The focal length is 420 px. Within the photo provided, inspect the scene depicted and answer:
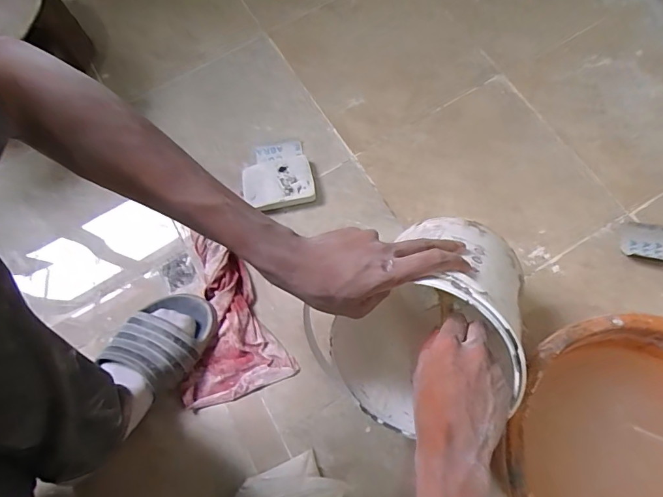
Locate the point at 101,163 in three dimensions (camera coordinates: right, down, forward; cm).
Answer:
(-17.1, -6.3, 31.3)

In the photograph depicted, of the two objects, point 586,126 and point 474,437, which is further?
point 586,126

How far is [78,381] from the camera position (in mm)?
366

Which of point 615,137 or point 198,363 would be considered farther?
point 615,137

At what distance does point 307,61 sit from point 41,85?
0.51 meters

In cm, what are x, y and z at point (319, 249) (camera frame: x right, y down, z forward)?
(-1.1, 0.1, 37.0)

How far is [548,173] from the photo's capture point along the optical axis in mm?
650

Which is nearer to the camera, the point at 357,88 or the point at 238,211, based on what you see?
the point at 238,211

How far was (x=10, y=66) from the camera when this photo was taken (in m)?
0.29

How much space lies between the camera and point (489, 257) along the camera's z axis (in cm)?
43.7

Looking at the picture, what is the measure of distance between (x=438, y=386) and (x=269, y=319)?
316 millimetres

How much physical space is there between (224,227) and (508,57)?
2.018ft

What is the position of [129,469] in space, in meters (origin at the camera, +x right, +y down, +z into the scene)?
(-0.266, 0.292, 0.555)

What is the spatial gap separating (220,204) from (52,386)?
0.625 feet

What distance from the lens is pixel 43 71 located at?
0.992ft

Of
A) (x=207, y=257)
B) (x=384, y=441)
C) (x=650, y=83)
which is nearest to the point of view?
(x=384, y=441)

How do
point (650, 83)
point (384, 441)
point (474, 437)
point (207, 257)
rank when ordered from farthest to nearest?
point (650, 83)
point (207, 257)
point (384, 441)
point (474, 437)

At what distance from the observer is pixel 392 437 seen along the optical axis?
1.802 ft

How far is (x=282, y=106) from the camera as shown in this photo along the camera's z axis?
28.12 inches

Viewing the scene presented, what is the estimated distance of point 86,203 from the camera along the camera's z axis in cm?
68.7

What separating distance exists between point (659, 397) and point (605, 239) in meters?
0.24

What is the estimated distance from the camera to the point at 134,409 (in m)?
0.52

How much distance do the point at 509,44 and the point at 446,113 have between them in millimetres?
174
